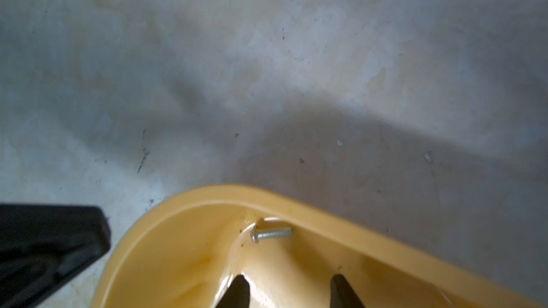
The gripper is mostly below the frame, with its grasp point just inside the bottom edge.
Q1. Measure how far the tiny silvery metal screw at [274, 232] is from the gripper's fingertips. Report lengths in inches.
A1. 1.3

